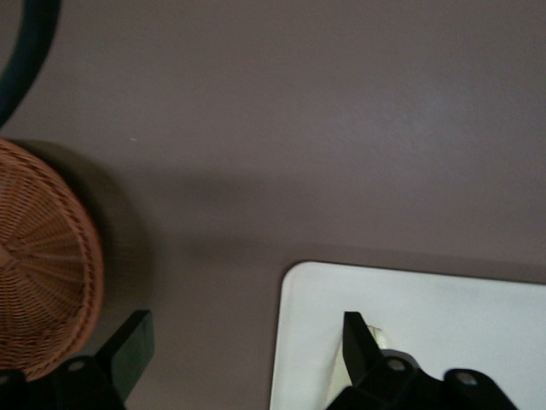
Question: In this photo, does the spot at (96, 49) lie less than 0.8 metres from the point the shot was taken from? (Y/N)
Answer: Y.

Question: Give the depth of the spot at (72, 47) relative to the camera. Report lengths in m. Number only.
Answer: 0.364

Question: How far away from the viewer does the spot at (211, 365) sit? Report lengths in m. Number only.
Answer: 0.426

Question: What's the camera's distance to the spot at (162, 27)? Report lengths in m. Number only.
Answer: 0.355

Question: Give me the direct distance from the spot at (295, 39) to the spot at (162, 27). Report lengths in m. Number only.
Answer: 0.144

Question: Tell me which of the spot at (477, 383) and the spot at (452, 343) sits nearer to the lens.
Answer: spot at (477, 383)

